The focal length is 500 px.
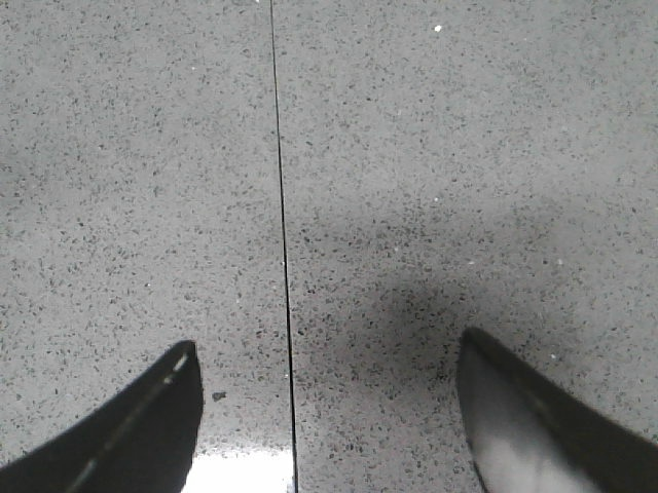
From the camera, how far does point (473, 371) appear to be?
103mm

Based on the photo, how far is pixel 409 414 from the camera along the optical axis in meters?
0.281

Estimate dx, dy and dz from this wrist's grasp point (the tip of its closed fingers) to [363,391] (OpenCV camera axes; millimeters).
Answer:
(18, 56, 166)

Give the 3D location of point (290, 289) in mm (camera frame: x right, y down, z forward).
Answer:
(-21, 32, 297)

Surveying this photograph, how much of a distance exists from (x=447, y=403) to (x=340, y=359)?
0.063 m

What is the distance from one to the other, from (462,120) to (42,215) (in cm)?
26.5

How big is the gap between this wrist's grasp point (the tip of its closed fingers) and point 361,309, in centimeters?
17.9

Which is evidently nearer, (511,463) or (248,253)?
(511,463)

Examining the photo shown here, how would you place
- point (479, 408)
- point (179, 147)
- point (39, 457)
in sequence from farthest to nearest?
point (179, 147) → point (479, 408) → point (39, 457)

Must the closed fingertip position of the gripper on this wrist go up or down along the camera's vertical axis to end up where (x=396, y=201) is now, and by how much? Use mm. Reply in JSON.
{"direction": "up", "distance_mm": 52}

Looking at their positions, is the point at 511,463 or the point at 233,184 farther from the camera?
the point at 233,184

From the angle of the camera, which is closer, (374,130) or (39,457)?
(39,457)

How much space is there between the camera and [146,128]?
12.65 inches

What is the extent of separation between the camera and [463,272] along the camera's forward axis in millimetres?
302

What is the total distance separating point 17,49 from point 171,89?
0.345 ft

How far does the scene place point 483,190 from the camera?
31.6cm

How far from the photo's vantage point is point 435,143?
1.061 ft

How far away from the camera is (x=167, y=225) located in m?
0.305

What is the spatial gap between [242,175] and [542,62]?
8.38 inches

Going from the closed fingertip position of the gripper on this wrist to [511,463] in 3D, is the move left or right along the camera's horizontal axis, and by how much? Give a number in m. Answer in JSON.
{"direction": "right", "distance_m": 0.029}

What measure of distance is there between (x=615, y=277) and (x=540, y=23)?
0.178 metres

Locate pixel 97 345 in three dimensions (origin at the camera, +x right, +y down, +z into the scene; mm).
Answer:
(-128, 62, 286)

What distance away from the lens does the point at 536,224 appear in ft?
1.019

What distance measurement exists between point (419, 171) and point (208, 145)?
13.4 cm

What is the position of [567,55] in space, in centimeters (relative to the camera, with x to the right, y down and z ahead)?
(16.1, -12.0, 34.2)

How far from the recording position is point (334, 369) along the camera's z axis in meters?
0.286

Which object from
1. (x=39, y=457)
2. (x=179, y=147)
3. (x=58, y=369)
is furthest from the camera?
(x=179, y=147)
